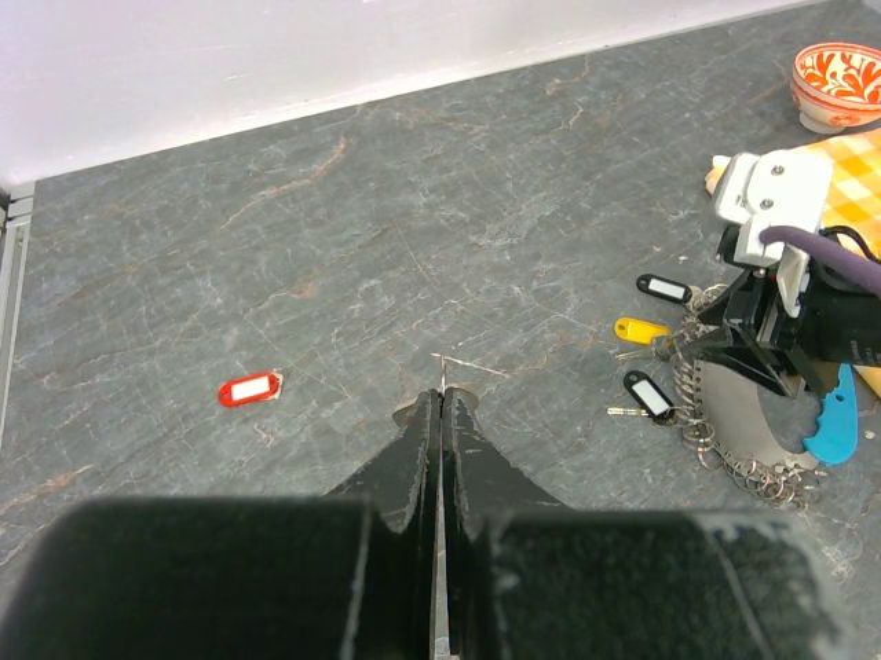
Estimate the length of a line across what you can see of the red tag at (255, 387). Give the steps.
True size: about 5.1 cm
Endpoints: (218, 395), (282, 382)
Apparent size = sqrt((282 - 218)^2 + (395 - 382)^2) = 65 px
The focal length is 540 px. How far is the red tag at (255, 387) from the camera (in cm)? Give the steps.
Depth = focal length * true size / apparent size = 540 * 5.1 / 65 = 42.4 cm
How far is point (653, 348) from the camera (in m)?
0.45
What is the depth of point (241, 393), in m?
0.43
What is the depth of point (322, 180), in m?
0.58
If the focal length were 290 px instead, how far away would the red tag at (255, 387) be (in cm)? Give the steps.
Depth = focal length * true size / apparent size = 290 * 5.1 / 65 = 22.8 cm
